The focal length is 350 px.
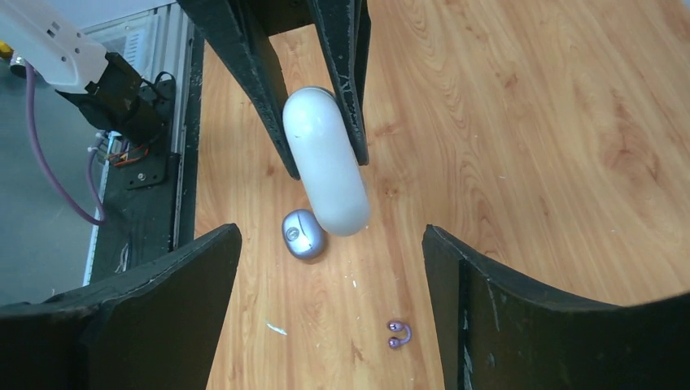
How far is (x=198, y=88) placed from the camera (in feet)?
1.953

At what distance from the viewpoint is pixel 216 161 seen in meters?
0.522

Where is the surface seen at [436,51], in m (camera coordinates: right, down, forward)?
(0.141, -0.211, 0.518)

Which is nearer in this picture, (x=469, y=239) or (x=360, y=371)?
(x=360, y=371)

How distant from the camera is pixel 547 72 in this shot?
0.466 metres

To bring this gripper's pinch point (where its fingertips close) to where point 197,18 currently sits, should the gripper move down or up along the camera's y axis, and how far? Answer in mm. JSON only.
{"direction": "up", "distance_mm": 80}

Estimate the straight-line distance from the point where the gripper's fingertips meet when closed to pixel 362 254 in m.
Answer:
0.280

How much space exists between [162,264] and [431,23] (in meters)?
0.560

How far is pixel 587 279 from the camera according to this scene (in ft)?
1.191

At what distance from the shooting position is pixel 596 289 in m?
0.358

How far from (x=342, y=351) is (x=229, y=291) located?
0.287m

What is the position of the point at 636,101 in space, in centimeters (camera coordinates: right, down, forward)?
(36.4, -11.2, 42.6)

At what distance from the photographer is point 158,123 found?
0.542 m

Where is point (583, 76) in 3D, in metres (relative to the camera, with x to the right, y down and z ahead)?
(0.318, -0.153, 0.453)

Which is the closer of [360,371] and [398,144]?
[360,371]

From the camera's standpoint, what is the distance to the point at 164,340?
0.292 feet

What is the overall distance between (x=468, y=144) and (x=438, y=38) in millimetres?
188

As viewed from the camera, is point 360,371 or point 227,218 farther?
point 227,218

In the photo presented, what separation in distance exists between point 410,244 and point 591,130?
0.263 meters

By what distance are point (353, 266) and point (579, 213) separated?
264 millimetres

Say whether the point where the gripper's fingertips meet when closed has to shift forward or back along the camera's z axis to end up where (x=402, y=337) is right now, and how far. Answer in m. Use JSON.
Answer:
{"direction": "forward", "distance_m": 0.228}

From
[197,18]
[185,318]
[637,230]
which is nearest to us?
[185,318]

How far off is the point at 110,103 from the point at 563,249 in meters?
0.576

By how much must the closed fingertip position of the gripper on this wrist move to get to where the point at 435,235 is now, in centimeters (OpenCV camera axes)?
(4.0, -0.3, -2.4)

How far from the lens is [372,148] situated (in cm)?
47.6

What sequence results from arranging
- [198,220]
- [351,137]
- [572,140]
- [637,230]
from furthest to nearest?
[198,220]
[572,140]
[637,230]
[351,137]

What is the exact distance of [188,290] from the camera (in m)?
0.102
